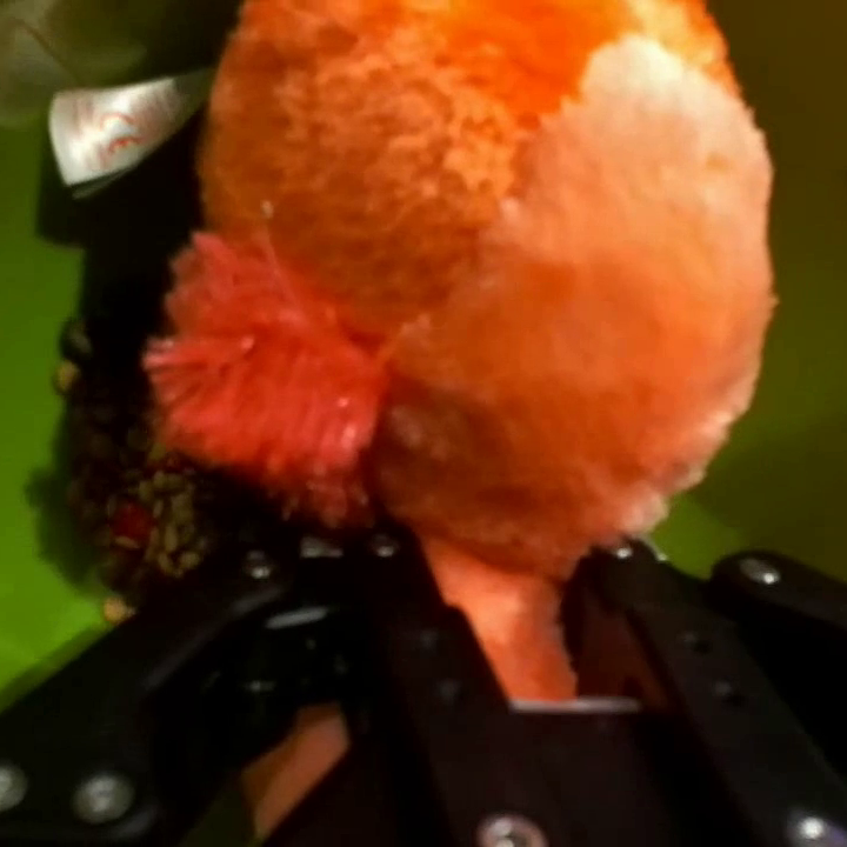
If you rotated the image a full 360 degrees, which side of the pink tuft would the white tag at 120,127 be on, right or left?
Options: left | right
left

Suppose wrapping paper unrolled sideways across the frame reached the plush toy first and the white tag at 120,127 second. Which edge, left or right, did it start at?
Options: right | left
right

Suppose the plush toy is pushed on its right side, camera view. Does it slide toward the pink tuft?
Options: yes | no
yes

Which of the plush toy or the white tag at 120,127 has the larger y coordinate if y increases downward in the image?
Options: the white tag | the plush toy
the plush toy

